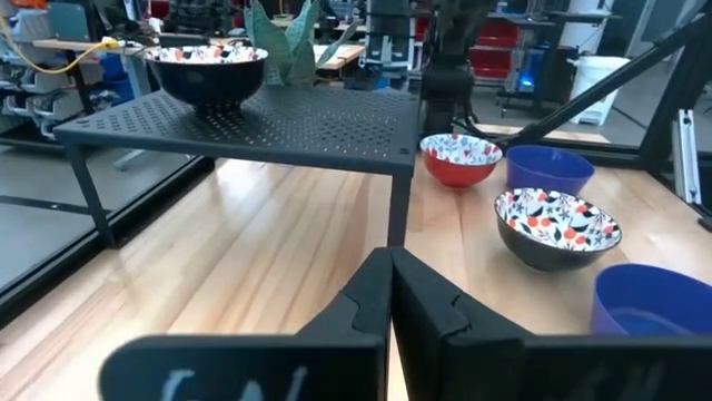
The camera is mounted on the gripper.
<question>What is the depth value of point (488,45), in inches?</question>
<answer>145.3</answer>
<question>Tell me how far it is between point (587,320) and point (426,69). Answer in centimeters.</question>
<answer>43.9</answer>
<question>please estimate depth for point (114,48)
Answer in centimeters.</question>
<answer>194.1</answer>
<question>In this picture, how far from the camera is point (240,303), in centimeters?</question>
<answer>32.7</answer>
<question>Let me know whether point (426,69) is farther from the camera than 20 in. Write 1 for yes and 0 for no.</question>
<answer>1</answer>
